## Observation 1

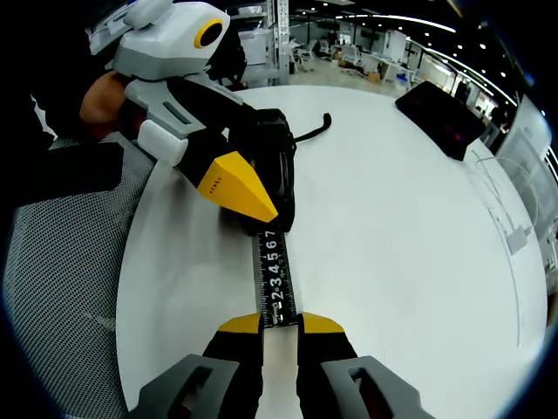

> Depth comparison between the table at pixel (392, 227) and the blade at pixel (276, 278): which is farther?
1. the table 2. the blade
1.
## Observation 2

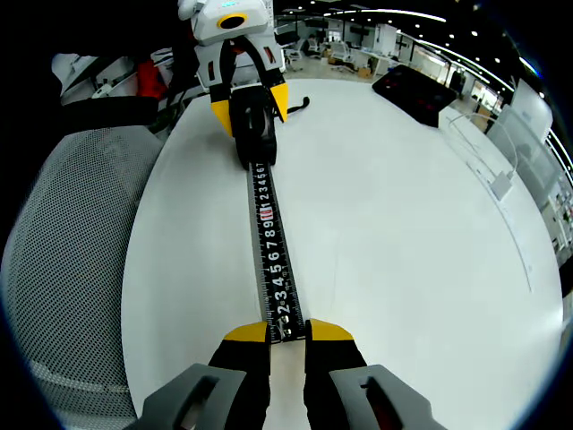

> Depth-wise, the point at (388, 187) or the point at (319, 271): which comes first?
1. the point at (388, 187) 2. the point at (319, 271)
2.
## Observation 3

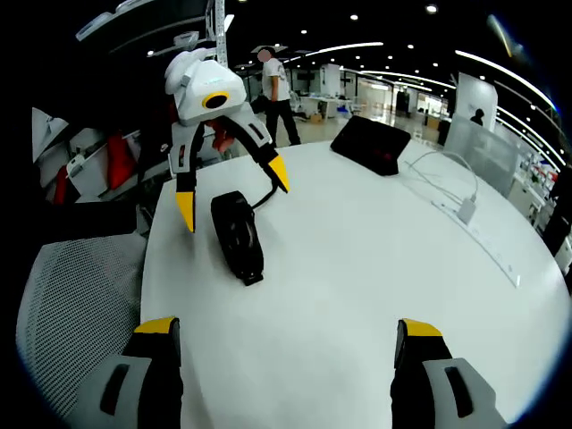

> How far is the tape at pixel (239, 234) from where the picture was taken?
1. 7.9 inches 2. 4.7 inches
1.
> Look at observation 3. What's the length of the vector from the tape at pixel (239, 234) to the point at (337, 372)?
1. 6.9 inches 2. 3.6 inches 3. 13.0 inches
1.
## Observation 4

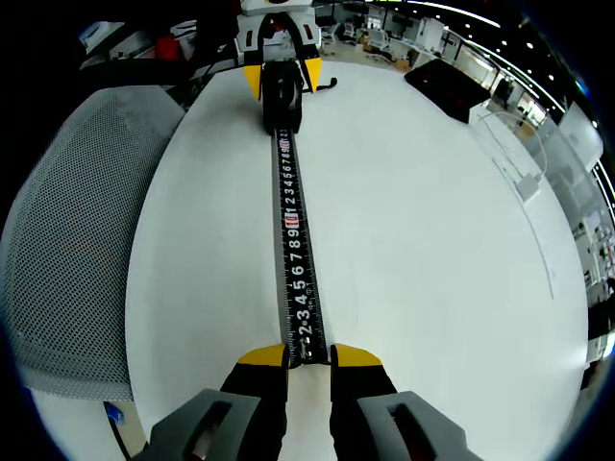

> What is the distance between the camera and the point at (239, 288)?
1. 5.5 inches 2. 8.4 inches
1.
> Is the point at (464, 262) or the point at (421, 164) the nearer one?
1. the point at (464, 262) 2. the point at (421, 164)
1.
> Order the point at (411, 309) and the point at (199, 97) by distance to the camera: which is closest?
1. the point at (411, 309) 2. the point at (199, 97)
1.
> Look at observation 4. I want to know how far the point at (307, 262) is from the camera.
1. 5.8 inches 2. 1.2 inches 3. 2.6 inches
1.
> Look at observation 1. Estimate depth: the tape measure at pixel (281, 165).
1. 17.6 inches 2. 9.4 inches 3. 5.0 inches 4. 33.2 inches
3.
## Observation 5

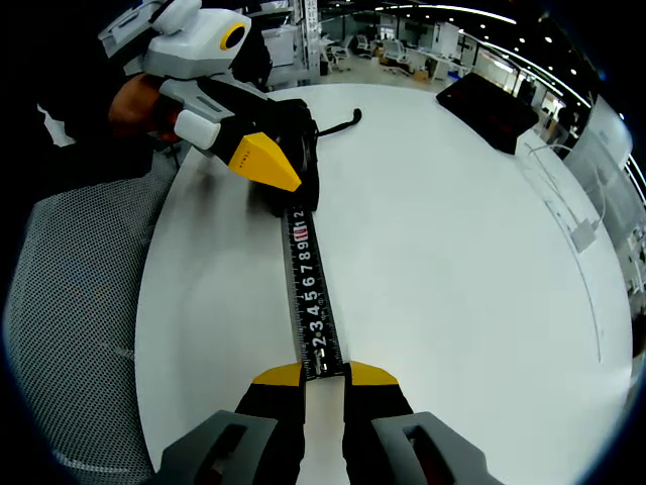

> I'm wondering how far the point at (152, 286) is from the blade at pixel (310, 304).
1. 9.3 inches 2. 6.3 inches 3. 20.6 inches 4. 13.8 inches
2.
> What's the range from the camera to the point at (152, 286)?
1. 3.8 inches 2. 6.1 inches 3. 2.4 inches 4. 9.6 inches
2.
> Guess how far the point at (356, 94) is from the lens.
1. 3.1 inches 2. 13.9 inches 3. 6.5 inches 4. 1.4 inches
2.
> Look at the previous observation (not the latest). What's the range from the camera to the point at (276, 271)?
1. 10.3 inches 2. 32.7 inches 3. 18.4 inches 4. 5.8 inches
4.
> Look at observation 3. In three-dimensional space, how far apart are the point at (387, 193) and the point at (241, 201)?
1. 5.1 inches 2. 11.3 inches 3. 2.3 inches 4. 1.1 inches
2.
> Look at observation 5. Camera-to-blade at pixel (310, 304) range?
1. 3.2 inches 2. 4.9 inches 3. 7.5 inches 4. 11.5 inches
2.
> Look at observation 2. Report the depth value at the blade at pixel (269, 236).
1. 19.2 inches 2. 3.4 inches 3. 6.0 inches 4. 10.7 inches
3.
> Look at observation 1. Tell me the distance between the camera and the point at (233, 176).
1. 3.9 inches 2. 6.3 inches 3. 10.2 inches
1.
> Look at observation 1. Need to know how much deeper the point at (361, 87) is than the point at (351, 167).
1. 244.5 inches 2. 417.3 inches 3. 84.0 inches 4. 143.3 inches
3.
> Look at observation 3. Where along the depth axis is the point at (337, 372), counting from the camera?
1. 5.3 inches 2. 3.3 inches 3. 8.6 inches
1.
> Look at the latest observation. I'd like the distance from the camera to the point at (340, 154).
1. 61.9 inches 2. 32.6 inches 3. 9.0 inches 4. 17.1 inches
3.
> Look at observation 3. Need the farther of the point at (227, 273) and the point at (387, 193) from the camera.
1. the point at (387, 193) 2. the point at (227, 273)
1.
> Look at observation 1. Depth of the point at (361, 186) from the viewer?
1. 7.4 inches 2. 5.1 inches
1.
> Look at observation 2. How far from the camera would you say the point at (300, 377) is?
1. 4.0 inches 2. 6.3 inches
1.
